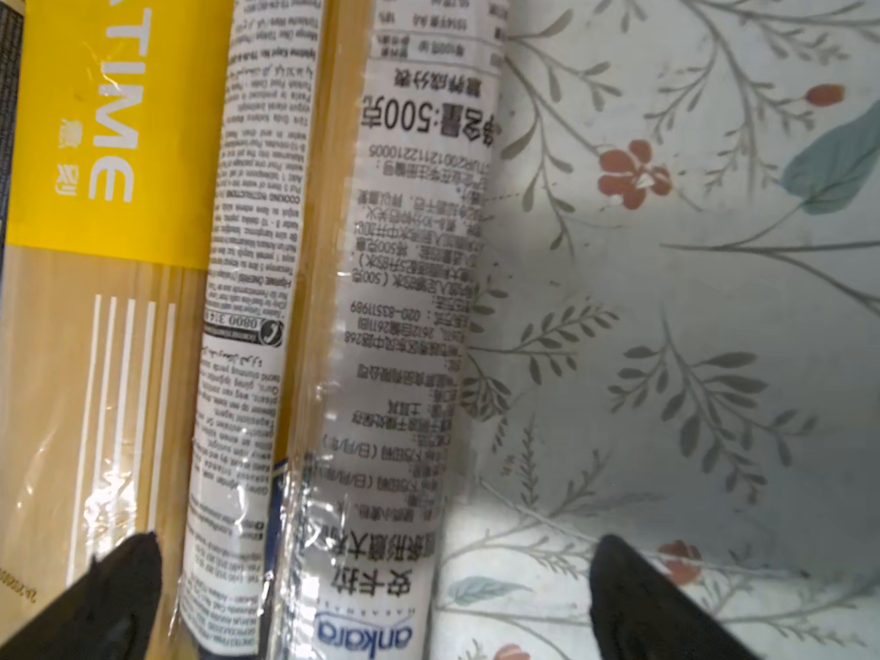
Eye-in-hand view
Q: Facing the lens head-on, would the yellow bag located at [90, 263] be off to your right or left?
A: right
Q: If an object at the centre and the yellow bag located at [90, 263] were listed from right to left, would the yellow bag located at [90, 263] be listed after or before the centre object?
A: after
